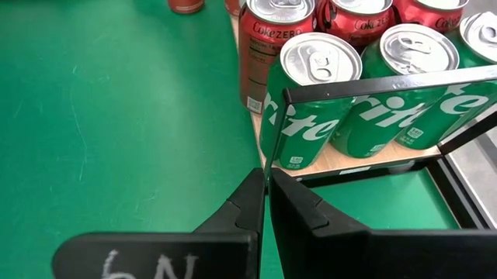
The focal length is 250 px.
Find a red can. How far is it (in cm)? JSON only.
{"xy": [352, 19], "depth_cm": 19.7}
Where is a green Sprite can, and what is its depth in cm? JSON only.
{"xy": [318, 60], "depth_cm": 16.6}
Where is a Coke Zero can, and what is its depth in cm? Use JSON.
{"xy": [437, 15], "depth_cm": 20.2}
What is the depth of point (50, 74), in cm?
36.8
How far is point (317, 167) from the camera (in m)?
0.26
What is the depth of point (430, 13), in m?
0.20
